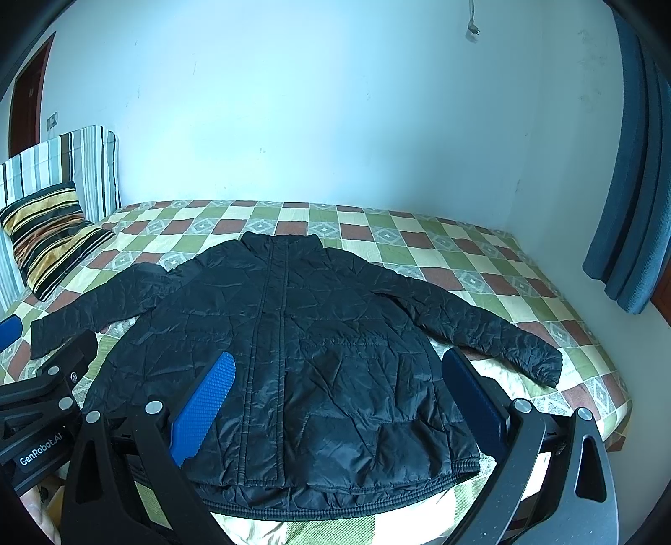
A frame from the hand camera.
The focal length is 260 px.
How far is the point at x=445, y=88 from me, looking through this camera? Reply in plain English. Approximately 78.1 cm.
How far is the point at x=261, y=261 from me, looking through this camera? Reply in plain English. Approximately 63.4 cm.
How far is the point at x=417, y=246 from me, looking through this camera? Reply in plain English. Approximately 82.5 cm.
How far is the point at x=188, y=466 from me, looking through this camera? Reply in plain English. Approximately 21.2 cm.
